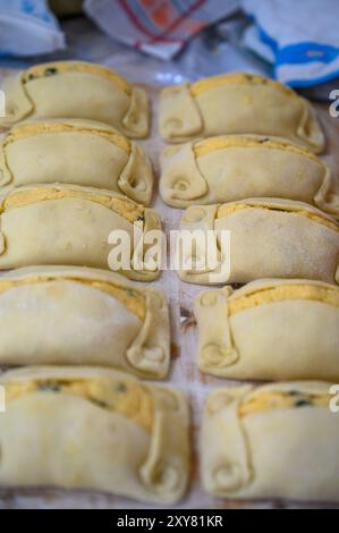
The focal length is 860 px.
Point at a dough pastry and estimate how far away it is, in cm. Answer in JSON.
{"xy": [237, 110], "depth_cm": 65.7}
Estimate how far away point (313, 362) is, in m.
0.525
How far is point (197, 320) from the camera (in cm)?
55.6
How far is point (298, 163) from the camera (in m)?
0.619
